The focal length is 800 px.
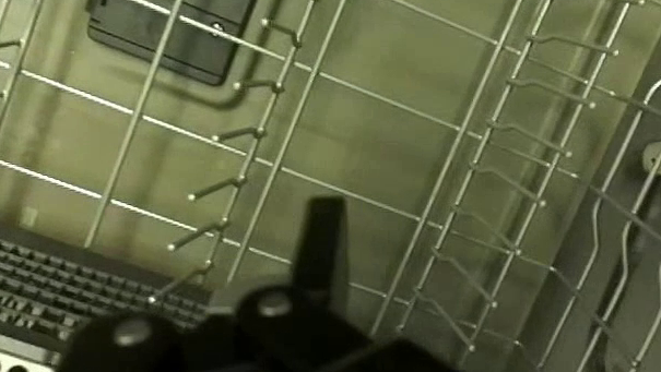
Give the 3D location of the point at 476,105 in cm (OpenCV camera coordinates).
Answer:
(10.5, -5.8, 56.2)

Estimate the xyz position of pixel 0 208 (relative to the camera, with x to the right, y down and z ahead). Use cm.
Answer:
(-22.1, 1.5, 57.3)

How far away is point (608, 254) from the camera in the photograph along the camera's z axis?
23.13 inches

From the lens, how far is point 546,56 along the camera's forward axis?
1.823 ft

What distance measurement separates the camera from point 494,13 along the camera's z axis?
1.799ft

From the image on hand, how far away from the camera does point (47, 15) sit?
0.542 meters

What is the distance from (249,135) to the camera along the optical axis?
56.8cm

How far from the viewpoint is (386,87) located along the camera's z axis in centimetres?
56.0

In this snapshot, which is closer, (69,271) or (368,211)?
(69,271)

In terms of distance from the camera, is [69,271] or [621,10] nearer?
[69,271]

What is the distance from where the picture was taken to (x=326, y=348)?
0.106 m

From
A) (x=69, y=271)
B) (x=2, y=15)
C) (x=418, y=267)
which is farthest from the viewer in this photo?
(x=418, y=267)

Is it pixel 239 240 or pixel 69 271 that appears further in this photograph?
pixel 239 240

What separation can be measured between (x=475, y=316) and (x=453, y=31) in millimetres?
213

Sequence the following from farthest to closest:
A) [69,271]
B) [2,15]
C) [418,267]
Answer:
1. [418,267]
2. [2,15]
3. [69,271]

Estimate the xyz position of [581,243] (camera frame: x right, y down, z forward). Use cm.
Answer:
(18.8, 4.4, 58.5)

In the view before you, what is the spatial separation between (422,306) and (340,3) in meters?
0.229

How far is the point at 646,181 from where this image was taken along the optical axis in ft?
1.826

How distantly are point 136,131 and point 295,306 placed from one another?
18.12 inches

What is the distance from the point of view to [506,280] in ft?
1.935

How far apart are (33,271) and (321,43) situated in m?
0.231

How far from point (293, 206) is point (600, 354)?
26.2 cm

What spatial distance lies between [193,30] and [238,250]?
0.158 metres
